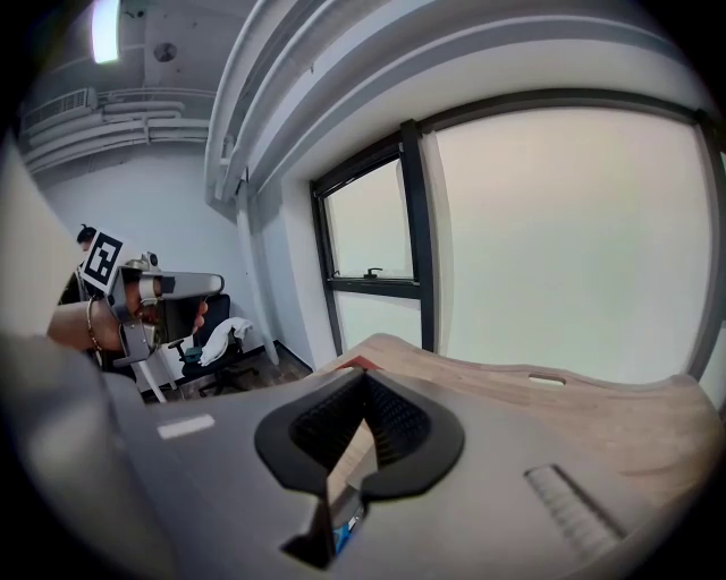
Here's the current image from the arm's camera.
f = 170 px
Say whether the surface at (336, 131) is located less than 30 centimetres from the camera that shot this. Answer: No.
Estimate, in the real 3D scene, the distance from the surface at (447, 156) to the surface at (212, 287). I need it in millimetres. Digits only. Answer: 999
